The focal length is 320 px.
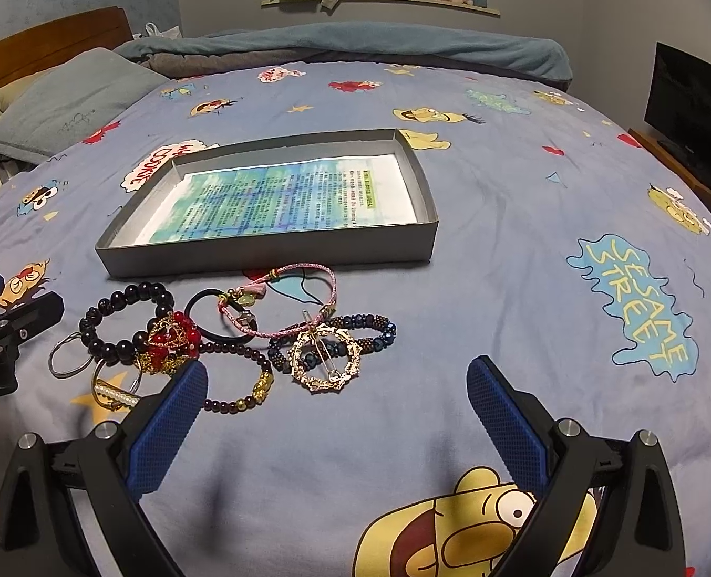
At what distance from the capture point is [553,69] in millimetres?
793

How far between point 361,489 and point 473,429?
0.07 m

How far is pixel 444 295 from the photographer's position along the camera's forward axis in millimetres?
217

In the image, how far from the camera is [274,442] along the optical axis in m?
0.15

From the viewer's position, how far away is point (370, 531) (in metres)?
0.12

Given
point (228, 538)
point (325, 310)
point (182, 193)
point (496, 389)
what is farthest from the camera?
point (182, 193)

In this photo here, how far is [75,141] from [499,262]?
2.968 ft

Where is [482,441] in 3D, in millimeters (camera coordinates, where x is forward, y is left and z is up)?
(146, -67, -80)

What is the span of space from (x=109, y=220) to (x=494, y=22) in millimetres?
2425

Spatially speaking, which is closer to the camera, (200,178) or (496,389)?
(496,389)

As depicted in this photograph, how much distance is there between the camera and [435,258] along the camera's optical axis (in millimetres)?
245

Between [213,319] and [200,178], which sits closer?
[213,319]

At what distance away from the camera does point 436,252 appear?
249 millimetres

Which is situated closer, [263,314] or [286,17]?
[263,314]

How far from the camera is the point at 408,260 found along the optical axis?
0.24 meters

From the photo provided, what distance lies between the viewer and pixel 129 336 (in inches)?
7.78

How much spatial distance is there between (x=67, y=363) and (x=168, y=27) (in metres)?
2.38

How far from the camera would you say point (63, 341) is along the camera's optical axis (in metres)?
0.19

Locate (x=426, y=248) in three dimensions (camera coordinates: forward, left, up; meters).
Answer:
(0.231, -0.052, 0.029)

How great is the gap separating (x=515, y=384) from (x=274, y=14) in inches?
95.95

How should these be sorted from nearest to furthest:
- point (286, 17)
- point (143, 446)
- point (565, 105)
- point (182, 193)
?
point (143, 446) < point (182, 193) < point (565, 105) < point (286, 17)

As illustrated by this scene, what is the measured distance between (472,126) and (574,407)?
1.507ft

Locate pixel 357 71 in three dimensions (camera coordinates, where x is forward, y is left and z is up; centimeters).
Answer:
(79.5, -1.6, 63.6)
